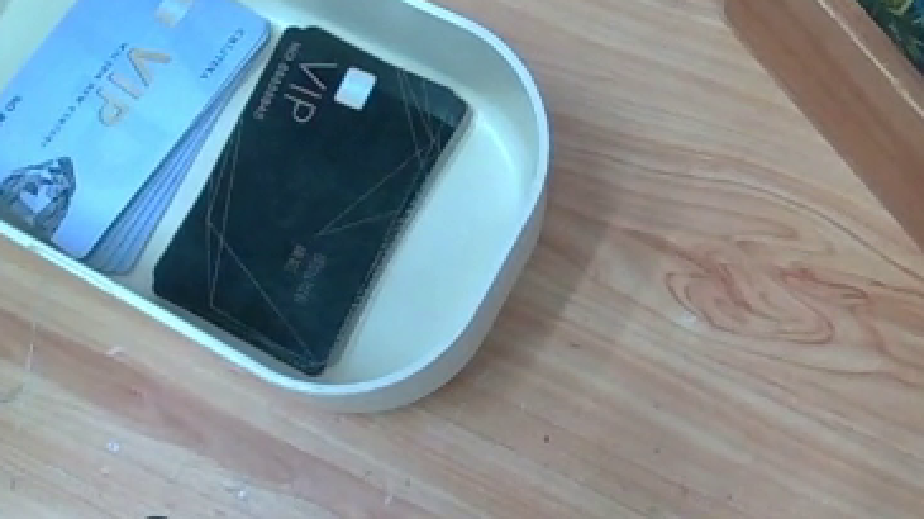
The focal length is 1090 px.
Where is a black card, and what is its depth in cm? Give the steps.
Position in the image: (269, 267)
Edges: (223, 149), (394, 242)
Apparent span = √((394 − 223)² + (242 − 149)²) = 195 px
Physical span ≈ 5.6 cm
Distance = focal length × physical span / apparent span = 1090 × 5.6 / 195 = 31.3 cm
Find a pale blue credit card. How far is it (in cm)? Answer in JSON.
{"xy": [140, 59], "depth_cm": 31.1}
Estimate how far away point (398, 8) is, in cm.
27.6
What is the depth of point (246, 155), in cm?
30.4
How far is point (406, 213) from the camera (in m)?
0.298
